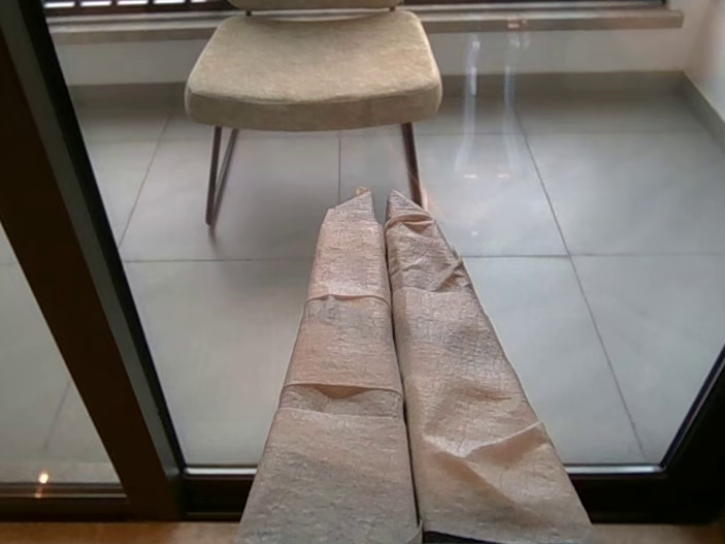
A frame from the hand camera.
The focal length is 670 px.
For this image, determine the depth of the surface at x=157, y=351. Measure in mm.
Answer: 1013
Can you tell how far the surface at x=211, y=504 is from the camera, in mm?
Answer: 1238
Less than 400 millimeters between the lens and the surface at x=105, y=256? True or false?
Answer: False
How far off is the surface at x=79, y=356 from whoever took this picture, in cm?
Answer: 89.9
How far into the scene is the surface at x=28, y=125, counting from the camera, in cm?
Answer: 64.8
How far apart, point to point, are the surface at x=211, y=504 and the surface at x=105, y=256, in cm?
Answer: 61.5
